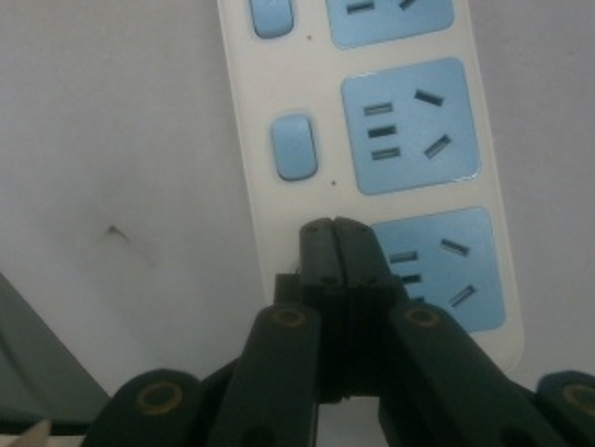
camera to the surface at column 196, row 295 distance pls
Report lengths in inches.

Approximately 5.8 in

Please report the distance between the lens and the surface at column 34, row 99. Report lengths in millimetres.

Approximately 150 mm

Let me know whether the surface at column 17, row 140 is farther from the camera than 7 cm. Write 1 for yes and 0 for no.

1

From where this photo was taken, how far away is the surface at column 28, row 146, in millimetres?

Approximately 151 mm

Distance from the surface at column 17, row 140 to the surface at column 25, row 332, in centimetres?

Approximately 7.3 cm

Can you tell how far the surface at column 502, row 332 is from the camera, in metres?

Approximately 0.111 m

